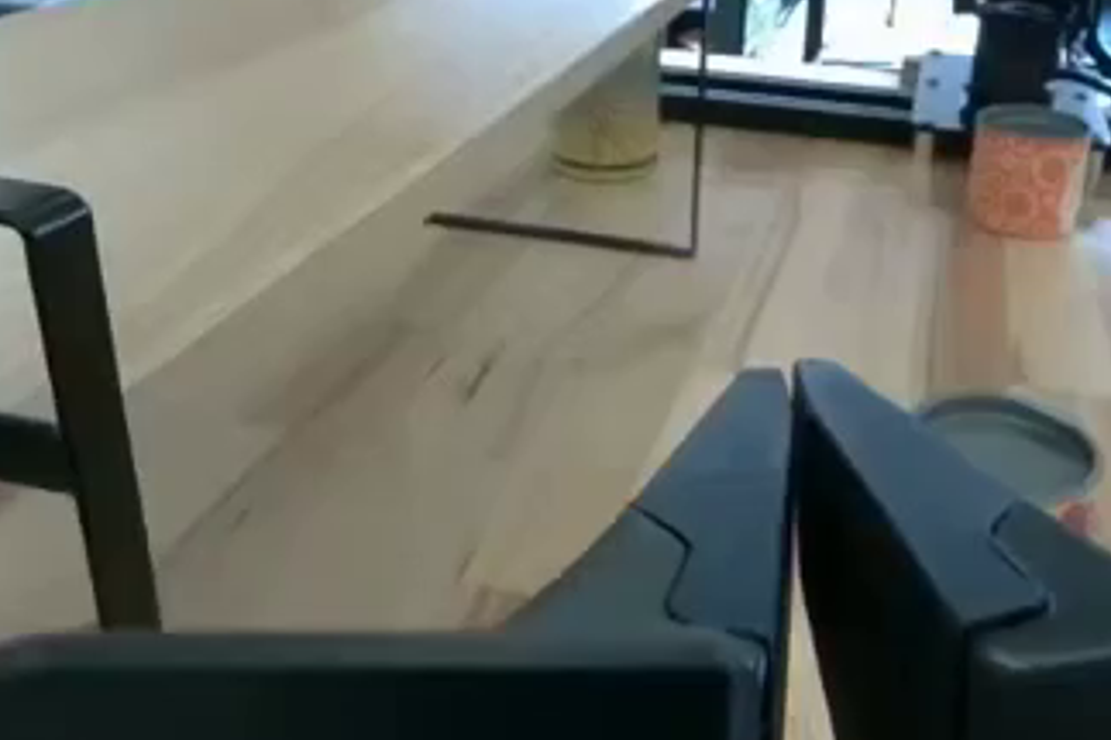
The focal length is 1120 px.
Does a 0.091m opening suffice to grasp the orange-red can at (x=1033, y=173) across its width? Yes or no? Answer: yes
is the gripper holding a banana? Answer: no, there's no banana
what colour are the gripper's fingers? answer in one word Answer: black
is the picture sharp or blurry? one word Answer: blurry
